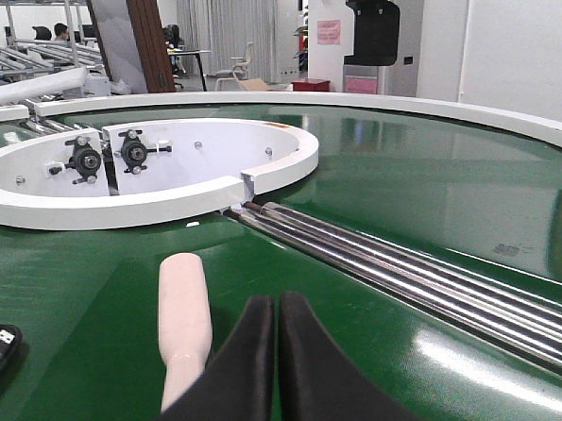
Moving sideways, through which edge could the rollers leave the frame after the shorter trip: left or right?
right
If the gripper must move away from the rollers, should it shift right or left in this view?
left
